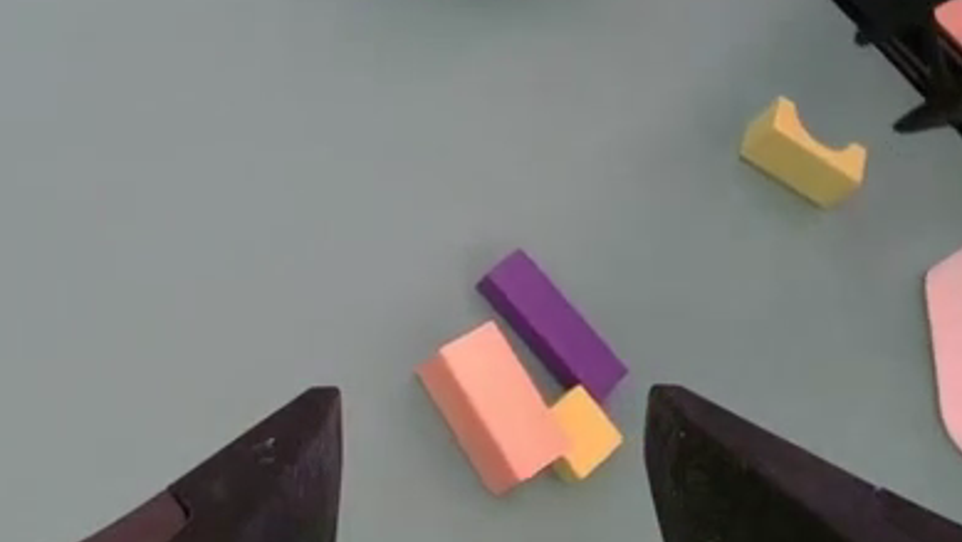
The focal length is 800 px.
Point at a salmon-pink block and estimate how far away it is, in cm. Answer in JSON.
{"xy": [483, 402], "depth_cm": 31.5}
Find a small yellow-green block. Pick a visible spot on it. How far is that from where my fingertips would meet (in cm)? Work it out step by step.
Where the fingertips would meet: at (493, 437), depth ~ 11.0 cm
Small yellow-green block: at (584, 434), depth ~ 33.9 cm
Forward = object depth - fingertip depth = 33.9 - 11.0 = 22.9 cm
Right of the fingertips ~ 6.0 cm
Down from the fingertips ~ 3.9 cm
Total distance = sqrt(forward**2 + right**2 + down**2) = sqrt(22.9**2 + 6.0**2 + 3.9**2) = 24.0 cm
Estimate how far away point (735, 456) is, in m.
0.083
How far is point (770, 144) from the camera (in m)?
0.446
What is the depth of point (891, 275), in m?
0.464
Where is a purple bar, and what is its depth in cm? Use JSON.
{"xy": [555, 322], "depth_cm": 36.0}
